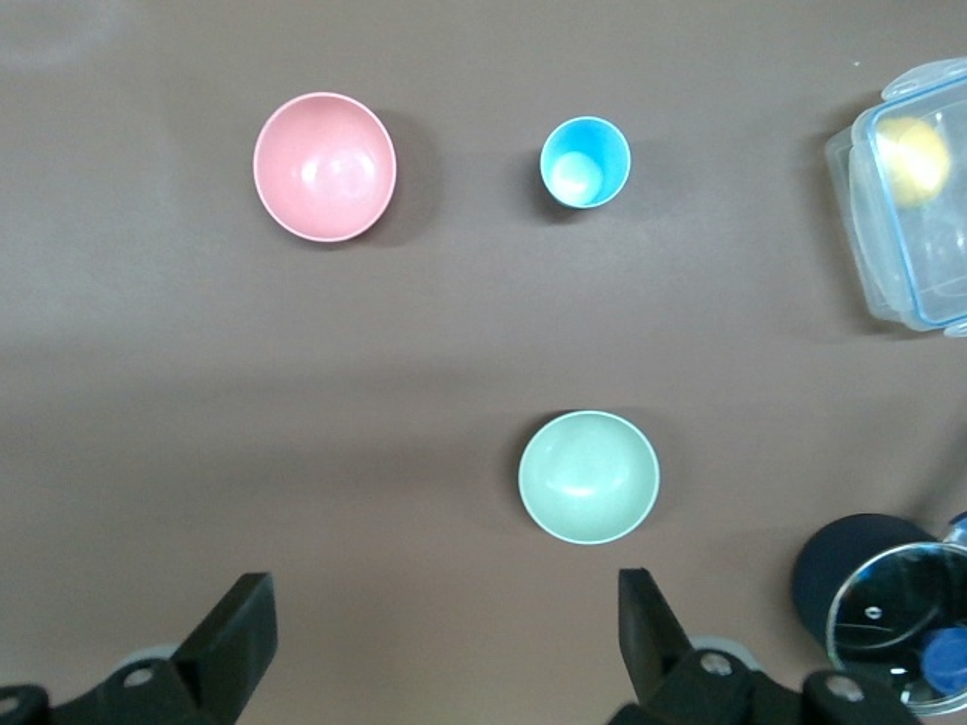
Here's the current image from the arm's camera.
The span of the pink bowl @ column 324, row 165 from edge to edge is 5.2 in.
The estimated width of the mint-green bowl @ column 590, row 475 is 5.5 in.
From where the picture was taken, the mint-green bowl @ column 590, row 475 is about 24.1 in away.
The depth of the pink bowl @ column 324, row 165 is 22.7 in.
